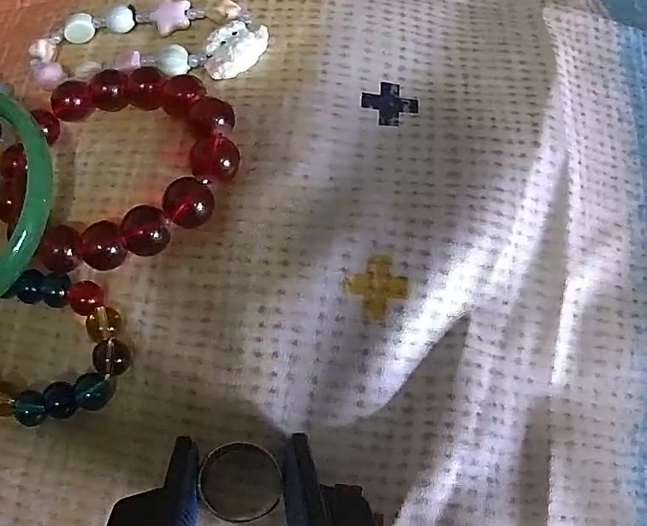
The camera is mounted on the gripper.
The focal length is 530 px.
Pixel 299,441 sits 0.110 m from the camera.
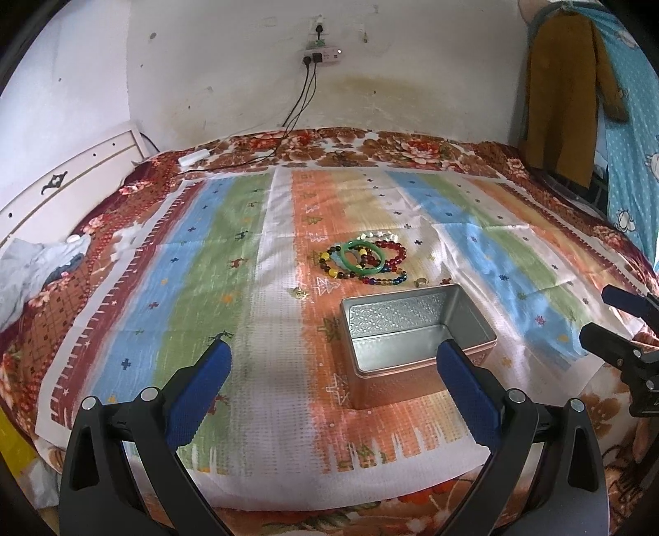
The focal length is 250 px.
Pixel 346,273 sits 0.389 m from the camera.
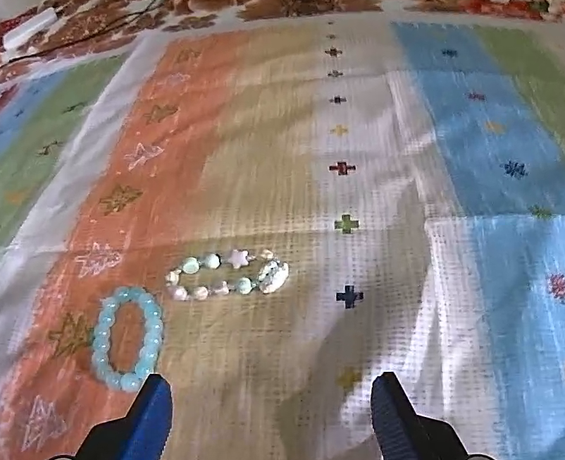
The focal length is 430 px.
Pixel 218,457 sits 0.203 m from the camera.
